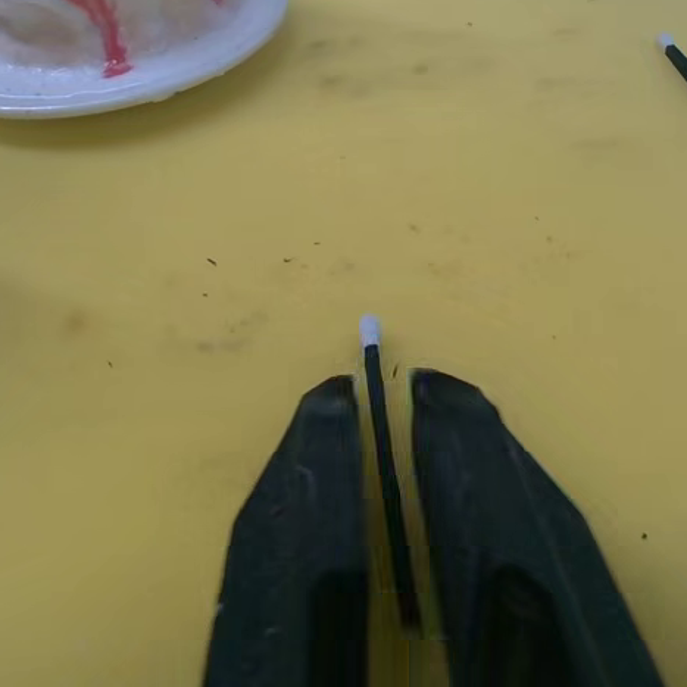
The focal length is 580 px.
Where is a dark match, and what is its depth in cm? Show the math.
Location: (374, 367)
Opposite edges: (366, 317), (411, 630)
Size in the image = √((411 - 366)² + (630 - 317)²) = 316 px
Real size ≈ 5.8 cm
Depth = focal length · real size / size in the image = 580 · 5.8 / 316 = 10.6 cm
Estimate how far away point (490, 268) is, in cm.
12.8
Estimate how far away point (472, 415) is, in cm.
8.3
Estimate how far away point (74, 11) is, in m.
0.150
